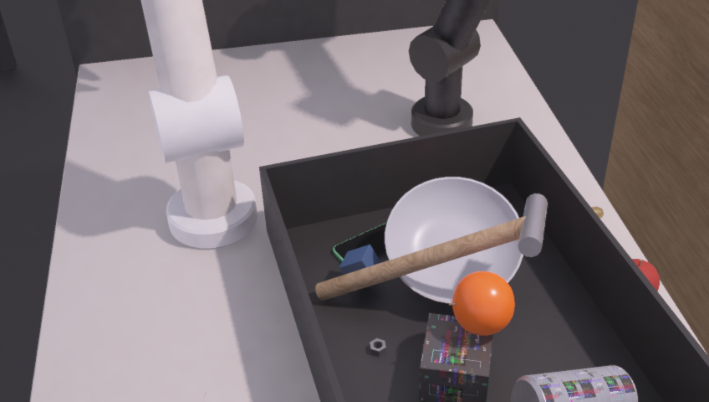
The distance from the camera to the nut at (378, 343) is 1.1 m.
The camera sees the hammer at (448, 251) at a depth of 1.1 m.
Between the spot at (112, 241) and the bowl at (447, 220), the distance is 0.5 m.
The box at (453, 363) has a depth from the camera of 1.0 m.
